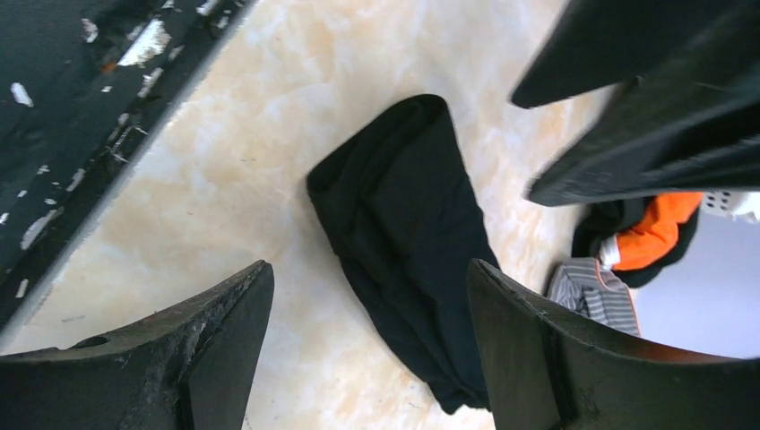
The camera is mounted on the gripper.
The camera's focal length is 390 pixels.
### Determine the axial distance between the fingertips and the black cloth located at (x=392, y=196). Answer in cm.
3.4 centimeters

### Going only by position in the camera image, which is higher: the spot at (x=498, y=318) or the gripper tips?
the gripper tips

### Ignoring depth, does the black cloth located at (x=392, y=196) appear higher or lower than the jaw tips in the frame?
higher

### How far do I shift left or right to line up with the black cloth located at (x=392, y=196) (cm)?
right: 0.9 centimeters

